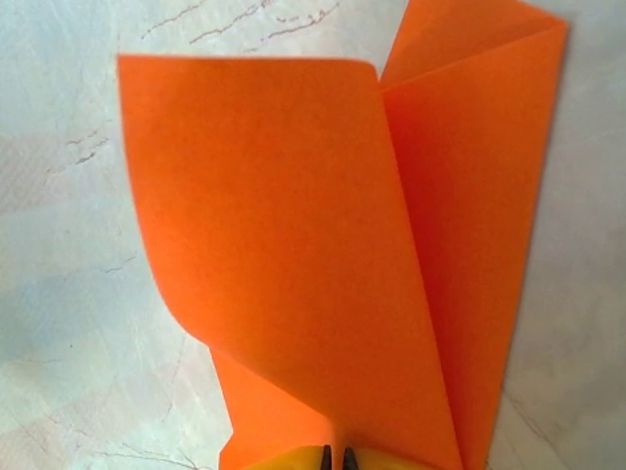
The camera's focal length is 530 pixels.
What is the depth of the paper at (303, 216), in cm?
6.7
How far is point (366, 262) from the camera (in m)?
0.069
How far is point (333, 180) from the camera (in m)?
0.065
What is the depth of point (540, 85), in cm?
5.6
